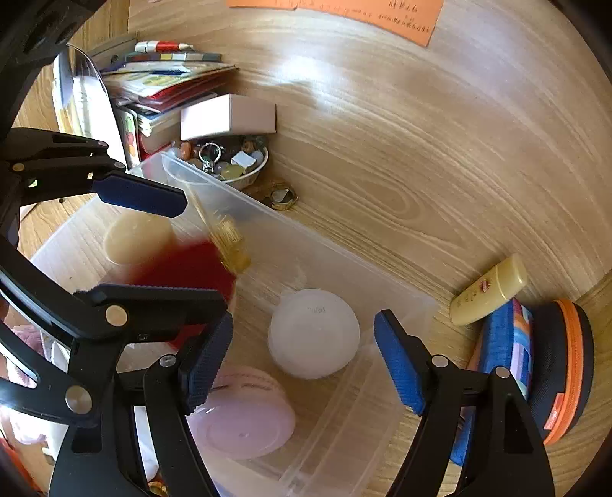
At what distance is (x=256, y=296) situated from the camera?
19.7cm

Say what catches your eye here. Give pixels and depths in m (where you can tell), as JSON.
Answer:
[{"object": "clear plastic bin", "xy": [344, 264]}, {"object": "watch", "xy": [283, 197], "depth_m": 0.262}, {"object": "yellow sunscreen bottle", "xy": [490, 291], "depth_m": 0.172}, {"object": "blue packet", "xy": [505, 344]}, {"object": "white round jar", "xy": [314, 333], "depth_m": 0.155}, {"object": "black-orange case", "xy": [562, 367]}]

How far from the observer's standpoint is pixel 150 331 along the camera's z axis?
59 millimetres

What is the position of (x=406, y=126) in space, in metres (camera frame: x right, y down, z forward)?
(0.089, -0.109, 0.167)

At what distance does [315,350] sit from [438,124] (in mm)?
200

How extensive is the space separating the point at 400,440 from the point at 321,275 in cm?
16.3

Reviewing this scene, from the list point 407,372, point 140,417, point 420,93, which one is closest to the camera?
point 407,372

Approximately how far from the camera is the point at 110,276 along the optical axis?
6.74 inches

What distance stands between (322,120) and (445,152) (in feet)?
0.39

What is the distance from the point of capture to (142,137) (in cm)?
17.5

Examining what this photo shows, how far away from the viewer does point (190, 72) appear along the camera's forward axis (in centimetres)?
15.1

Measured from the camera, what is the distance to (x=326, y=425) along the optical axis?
14.5 centimetres

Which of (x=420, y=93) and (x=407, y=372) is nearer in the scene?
(x=407, y=372)

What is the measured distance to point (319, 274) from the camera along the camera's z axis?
172 mm

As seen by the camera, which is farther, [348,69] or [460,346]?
[460,346]

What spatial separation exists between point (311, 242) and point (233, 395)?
10.2 centimetres

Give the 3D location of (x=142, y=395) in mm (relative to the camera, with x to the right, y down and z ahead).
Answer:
(-54, 48, 55)

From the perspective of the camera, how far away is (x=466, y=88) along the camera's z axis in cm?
11.5
